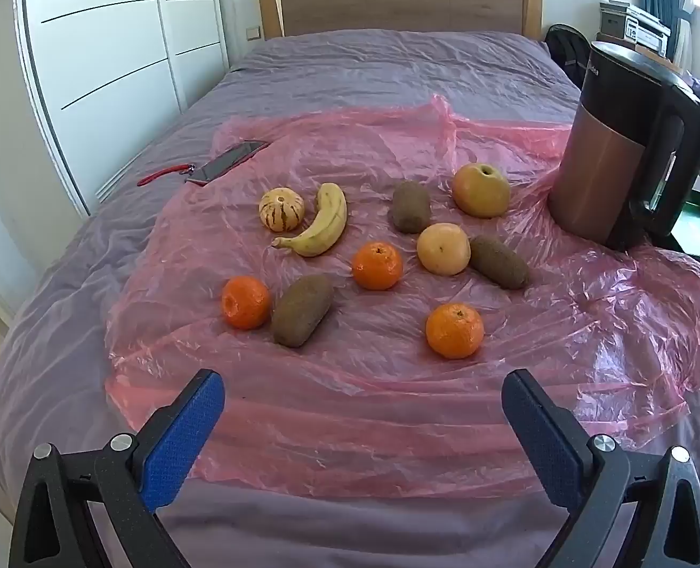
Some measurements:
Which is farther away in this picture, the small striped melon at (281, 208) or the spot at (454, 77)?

The spot at (454, 77).

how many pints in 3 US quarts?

There are 6 US pints in 3 US quarts.

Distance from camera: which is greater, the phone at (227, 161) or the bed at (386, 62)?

The bed.

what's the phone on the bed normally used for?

It's used for calls, messages and apps.

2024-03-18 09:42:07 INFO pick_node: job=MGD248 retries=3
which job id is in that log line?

The job id is MGD248.

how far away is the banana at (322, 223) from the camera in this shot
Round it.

Approximately 33 cm.

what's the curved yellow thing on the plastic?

It's a banana.

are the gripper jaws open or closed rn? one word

Open

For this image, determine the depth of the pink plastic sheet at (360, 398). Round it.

Approximately 21 cm.

